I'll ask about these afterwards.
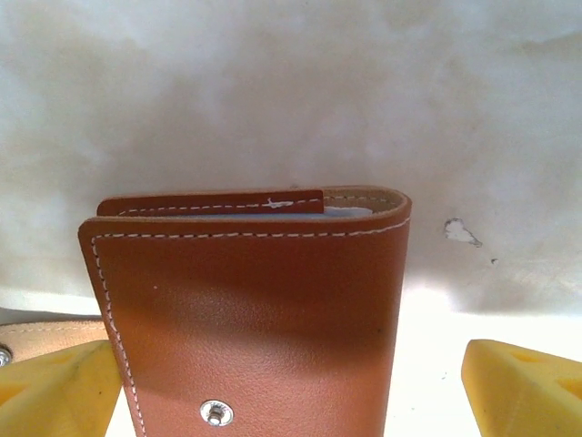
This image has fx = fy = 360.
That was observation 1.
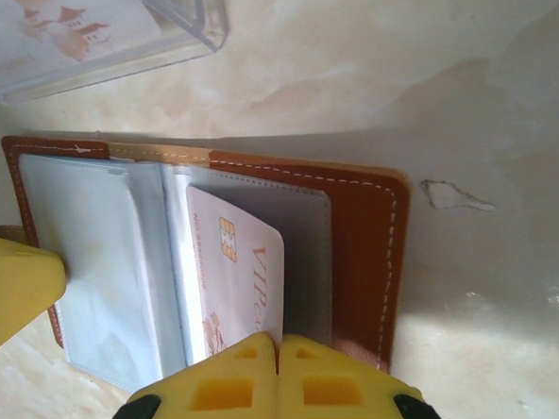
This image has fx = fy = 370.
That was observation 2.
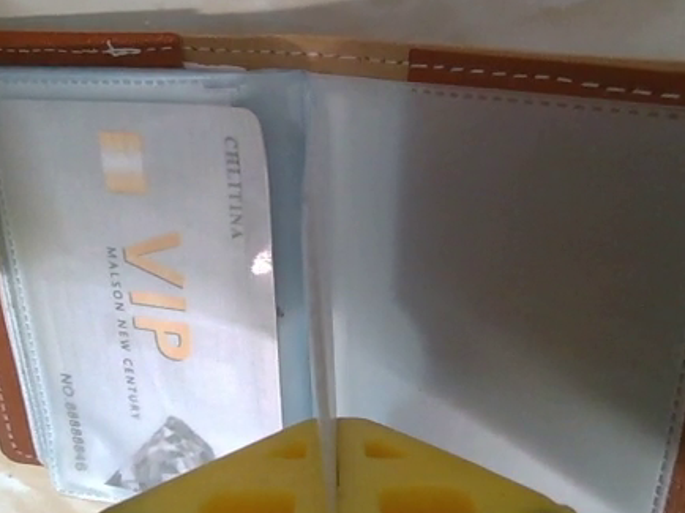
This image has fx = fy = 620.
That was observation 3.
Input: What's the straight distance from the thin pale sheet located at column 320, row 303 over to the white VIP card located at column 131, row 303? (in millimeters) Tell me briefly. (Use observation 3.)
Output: Around 39 millimetres, point to point.
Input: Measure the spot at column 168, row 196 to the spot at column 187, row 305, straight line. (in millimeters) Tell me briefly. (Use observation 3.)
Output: approx 23 millimetres
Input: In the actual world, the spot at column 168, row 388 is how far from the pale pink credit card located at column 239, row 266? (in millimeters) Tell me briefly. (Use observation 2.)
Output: Estimated: 42 millimetres.
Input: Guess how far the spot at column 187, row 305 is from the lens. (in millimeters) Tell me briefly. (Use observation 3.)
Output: Maybe 125 millimetres.
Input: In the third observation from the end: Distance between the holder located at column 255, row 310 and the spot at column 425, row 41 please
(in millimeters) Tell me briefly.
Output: About 68 millimetres.
